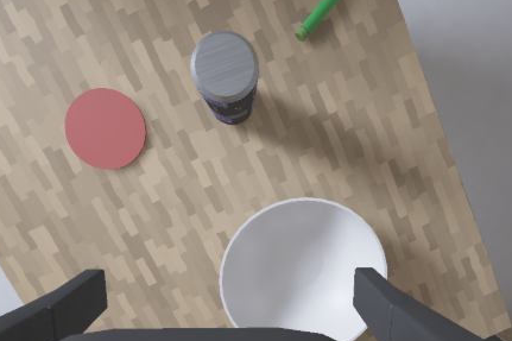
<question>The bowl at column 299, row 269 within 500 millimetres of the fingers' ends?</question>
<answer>yes</answer>
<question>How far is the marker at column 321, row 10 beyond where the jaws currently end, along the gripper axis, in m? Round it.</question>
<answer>0.23 metres</answer>
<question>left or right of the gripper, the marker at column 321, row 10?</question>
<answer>right</answer>
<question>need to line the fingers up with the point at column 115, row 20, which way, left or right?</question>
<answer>left</answer>
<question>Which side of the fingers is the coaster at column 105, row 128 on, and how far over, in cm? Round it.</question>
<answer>left: 17 centimetres</answer>
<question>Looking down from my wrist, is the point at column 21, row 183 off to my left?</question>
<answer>yes</answer>
